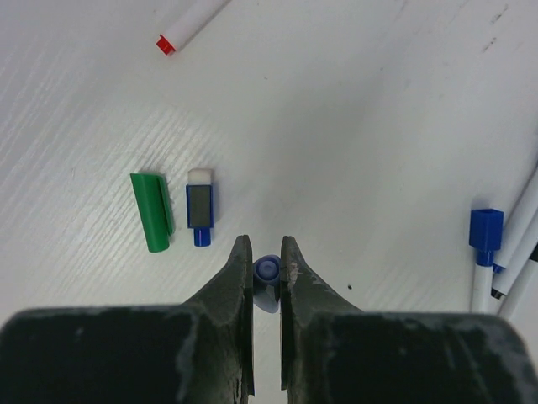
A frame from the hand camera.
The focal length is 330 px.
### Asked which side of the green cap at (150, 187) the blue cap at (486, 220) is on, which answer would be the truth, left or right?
Right.

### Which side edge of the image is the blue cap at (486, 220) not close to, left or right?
Left.

